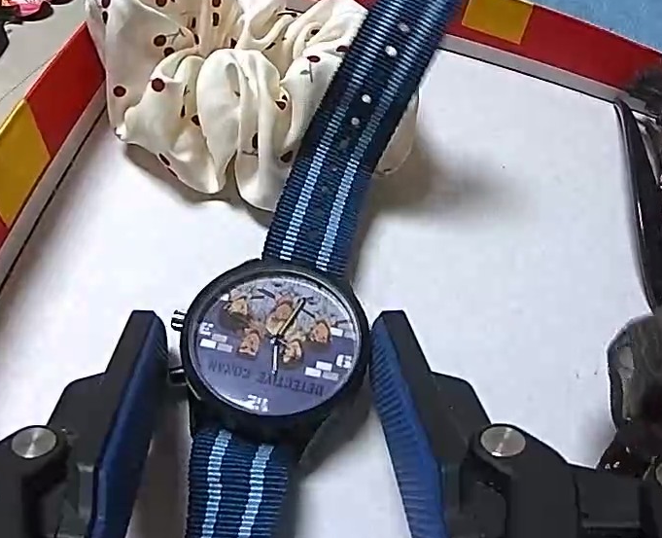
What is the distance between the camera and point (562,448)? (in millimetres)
130
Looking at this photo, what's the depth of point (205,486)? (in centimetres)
10
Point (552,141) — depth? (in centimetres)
19
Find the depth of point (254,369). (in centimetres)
11
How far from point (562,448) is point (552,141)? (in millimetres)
102
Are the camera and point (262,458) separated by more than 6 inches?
no
